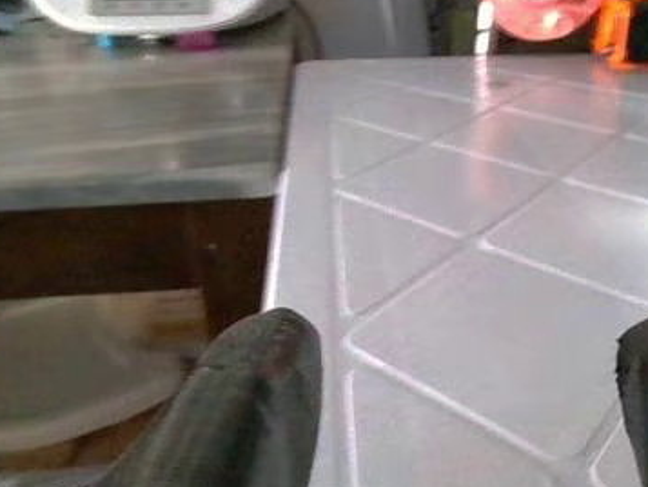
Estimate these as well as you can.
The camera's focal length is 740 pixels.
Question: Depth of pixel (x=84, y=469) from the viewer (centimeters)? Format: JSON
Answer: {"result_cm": 88.3}

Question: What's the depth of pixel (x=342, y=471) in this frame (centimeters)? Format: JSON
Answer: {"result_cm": 21.5}

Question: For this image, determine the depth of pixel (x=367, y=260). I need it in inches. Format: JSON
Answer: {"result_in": 13.6}

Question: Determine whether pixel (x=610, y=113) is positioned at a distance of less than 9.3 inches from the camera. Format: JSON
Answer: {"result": false}

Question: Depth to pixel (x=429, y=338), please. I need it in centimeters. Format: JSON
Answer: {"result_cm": 27.9}

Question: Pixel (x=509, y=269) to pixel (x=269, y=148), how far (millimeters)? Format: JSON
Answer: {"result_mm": 223}

